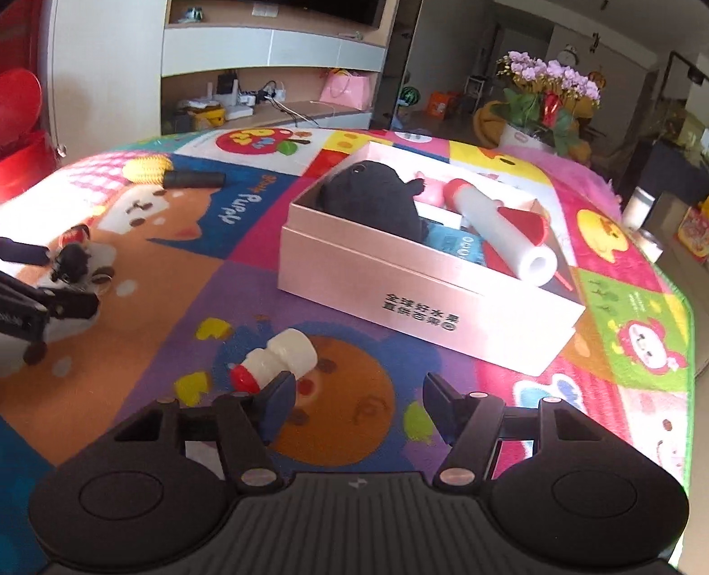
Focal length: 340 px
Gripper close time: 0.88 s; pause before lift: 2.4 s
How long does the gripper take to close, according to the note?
The gripper takes 0.88 s to close.
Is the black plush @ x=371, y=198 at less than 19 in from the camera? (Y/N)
Y
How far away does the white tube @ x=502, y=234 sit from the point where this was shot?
Roughly 8.5 in from the viewpoint.
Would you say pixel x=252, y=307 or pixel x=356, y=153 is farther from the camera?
Pixel x=356, y=153.
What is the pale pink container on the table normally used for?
It is a box, normally used for holding or carrying things.
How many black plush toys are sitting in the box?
There is one black plush toy in the box.
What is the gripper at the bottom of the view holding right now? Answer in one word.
Nothing
